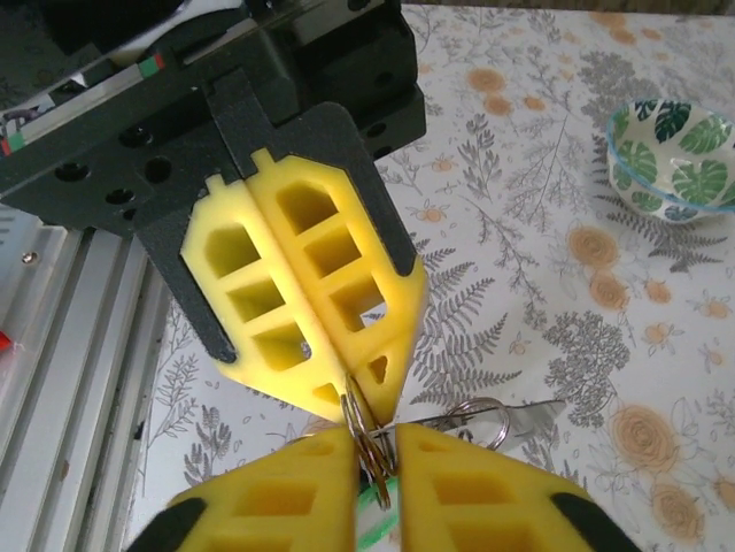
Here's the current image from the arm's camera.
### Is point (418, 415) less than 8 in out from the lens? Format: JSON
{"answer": false}

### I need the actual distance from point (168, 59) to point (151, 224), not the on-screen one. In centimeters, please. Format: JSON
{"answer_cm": 3.6}

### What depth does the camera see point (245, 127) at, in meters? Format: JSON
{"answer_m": 0.094}

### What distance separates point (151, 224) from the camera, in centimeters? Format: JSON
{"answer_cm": 9.6}

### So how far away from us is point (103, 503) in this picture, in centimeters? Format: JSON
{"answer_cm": 25.3}

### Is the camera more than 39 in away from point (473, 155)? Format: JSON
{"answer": false}

